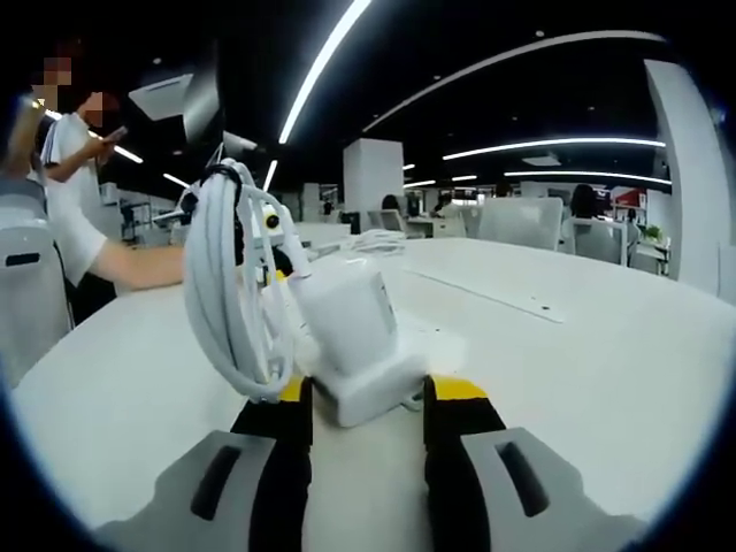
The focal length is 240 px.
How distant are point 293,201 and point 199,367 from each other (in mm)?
5835

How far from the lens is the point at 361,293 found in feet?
0.334

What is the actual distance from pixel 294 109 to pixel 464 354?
12.975ft

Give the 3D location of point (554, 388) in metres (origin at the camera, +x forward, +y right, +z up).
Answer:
(0.111, 0.121, -0.073)

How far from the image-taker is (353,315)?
102mm

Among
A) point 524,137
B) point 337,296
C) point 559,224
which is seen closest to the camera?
point 337,296

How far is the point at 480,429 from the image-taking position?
0.065m

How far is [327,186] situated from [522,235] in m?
5.397

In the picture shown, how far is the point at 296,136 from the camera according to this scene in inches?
174.07

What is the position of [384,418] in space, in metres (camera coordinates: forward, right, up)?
(0.115, 0.009, -0.076)

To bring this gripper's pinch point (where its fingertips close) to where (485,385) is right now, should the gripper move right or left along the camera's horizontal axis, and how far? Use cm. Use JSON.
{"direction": "right", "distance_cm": 6.3}

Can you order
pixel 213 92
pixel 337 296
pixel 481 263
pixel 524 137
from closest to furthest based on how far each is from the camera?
pixel 337 296, pixel 481 263, pixel 213 92, pixel 524 137

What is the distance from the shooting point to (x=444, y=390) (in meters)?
0.091

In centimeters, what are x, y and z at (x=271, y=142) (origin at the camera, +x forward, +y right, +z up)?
(444.6, -207.8, 291.4)

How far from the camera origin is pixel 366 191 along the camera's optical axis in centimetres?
470.8

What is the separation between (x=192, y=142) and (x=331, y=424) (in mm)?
1424

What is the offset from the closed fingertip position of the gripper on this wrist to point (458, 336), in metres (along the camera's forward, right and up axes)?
(0.069, 0.067, 0.003)

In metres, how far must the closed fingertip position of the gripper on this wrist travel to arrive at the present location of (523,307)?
0.205

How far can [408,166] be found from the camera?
5.847m

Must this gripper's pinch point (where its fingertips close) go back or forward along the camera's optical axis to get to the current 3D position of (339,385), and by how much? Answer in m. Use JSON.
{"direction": "back", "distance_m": 0.021}

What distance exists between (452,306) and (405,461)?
0.202m

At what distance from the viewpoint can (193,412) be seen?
10.3 centimetres

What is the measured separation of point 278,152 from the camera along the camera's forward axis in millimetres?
5042

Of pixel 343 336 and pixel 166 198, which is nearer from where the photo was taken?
pixel 343 336

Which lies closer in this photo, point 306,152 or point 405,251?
point 405,251

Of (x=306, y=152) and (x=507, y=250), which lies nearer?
(x=507, y=250)

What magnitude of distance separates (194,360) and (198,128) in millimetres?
1177
